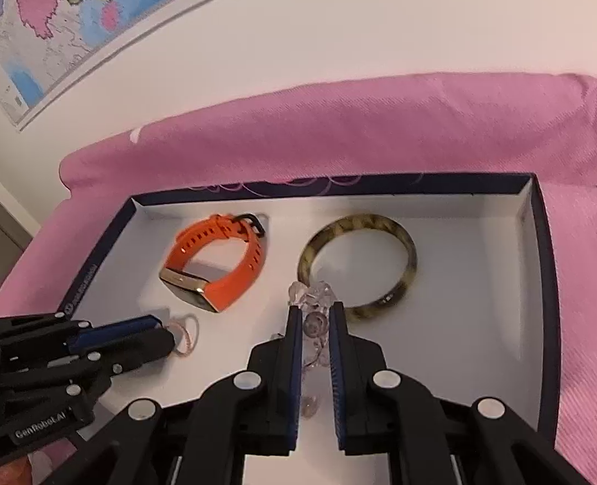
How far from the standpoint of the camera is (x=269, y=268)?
0.644 feet

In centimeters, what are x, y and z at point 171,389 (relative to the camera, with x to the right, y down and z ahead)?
(-7.2, 8.3, 16.9)

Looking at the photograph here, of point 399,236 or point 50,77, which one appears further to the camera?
point 50,77

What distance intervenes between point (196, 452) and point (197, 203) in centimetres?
20.6

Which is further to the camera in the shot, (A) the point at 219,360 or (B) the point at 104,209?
(B) the point at 104,209

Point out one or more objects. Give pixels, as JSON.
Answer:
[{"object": "bead bracelet", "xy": [311, 293]}, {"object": "bangle", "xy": [358, 262]}]

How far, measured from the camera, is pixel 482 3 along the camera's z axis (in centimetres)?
14.3

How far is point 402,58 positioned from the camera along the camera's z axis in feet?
0.651

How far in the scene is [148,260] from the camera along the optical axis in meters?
0.248

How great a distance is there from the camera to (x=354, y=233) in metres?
0.188

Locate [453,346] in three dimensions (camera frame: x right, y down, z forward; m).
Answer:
(0.066, 0.045, 0.130)

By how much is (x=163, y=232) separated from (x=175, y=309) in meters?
0.081

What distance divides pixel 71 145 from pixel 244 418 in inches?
23.43

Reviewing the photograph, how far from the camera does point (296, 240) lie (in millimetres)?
200

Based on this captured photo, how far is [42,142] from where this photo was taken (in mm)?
517

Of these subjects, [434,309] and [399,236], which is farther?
[399,236]

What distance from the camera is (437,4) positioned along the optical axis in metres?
0.158

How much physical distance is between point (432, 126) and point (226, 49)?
0.175 m
